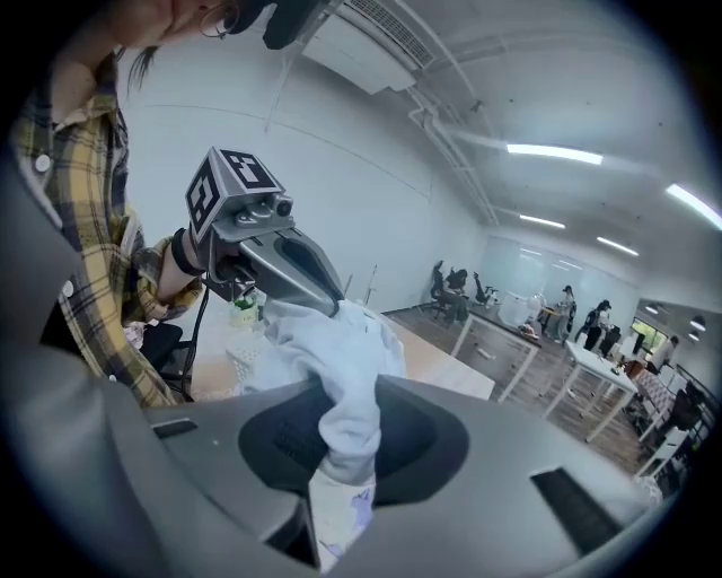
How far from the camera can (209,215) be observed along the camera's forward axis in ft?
0.341

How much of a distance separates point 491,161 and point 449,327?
3502mm

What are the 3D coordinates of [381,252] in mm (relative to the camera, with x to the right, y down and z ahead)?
(291, -484, 2293)

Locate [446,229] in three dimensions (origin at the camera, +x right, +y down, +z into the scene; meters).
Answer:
(1.751, -1.187, 3.183)

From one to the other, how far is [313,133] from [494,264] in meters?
5.603

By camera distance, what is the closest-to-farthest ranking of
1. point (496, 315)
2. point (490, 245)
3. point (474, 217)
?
point (496, 315)
point (474, 217)
point (490, 245)

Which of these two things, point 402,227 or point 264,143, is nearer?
point 264,143

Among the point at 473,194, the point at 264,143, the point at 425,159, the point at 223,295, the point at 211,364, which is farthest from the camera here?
the point at 473,194

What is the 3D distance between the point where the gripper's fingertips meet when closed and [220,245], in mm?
141

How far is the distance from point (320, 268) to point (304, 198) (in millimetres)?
1575

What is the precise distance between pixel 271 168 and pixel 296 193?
30.6 cm

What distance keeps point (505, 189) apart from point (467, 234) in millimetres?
1617

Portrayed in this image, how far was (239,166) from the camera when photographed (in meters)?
0.117

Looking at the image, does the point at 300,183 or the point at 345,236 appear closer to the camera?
the point at 300,183

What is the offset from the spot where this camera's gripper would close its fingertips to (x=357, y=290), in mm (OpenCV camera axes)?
(-40, -13, 2160)

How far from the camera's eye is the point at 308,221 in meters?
1.549

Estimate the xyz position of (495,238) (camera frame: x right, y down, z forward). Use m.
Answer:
(4.227, -1.531, 4.415)

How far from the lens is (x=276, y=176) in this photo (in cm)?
121.8

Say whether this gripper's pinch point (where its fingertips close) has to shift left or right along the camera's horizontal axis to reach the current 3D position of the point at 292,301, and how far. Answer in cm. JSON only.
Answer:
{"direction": "left", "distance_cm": 5.2}

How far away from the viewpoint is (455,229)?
11.219ft

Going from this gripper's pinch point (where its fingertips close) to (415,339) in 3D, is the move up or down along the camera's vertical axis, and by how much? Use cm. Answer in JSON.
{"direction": "down", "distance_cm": 22.8}

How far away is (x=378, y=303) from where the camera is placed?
262.9 cm

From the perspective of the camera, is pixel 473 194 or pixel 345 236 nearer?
pixel 345 236

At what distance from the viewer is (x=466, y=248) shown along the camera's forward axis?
420.6cm

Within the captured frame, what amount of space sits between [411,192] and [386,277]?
1310 mm

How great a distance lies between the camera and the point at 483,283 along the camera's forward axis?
15.331ft

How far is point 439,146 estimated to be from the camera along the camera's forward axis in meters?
1.755
